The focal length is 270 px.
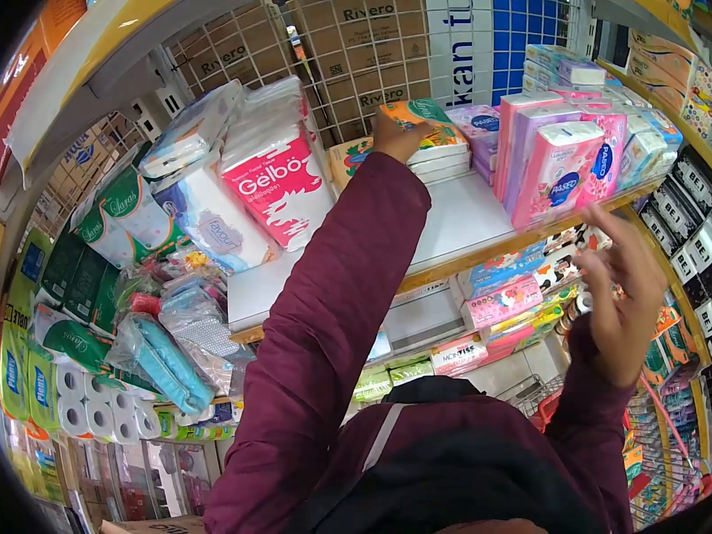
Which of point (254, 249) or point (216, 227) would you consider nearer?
point (216, 227)

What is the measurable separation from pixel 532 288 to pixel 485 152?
428mm

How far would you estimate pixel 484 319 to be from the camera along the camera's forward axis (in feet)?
1.95

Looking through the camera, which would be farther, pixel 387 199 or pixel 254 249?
pixel 254 249

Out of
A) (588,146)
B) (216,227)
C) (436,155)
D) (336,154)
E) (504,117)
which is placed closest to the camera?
(588,146)

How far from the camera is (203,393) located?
0.54 m

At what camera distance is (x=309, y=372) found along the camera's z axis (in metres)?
0.23

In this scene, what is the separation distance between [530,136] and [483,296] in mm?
466

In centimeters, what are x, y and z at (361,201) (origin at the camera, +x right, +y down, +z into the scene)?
(0.5, -6.8, 28.3)

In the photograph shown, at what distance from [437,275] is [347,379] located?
0.558 feet

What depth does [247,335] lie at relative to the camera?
350mm

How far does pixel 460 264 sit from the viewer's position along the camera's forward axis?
334mm

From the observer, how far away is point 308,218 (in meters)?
0.34

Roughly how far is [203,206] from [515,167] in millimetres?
374

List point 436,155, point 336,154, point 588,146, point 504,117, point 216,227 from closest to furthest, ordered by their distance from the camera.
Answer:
point 588,146, point 504,117, point 216,227, point 436,155, point 336,154

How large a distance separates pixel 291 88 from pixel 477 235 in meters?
0.34

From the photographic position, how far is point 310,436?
0.20 metres

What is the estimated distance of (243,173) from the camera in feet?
0.83

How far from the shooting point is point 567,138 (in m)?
0.18

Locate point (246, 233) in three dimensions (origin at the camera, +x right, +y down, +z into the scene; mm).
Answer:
(-141, -42, 331)

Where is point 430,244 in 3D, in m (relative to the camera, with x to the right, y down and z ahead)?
(0.096, -0.029, 0.345)

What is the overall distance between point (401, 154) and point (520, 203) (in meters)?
0.16

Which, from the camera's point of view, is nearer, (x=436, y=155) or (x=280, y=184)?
(x=280, y=184)
